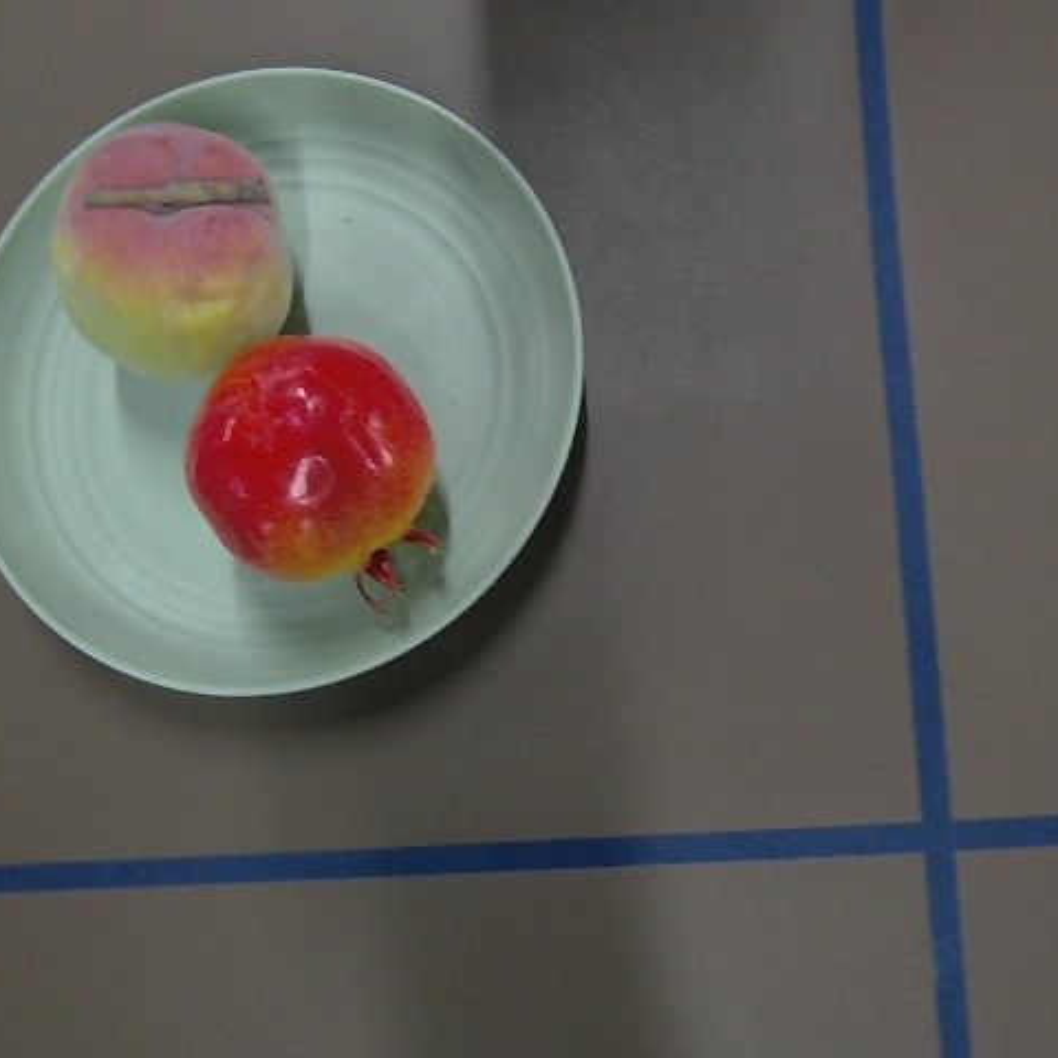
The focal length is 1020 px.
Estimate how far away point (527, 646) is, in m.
0.363
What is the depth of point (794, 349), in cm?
36.8
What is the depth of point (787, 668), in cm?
35.4
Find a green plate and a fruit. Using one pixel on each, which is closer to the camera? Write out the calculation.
Green plate: pixel (426, 247), depth ≈ 37.9 cm
Fruit: pixel (170, 258), depth ≈ 32.6 cm
Comparison: 32.6 < 37.9
Answer: fruit
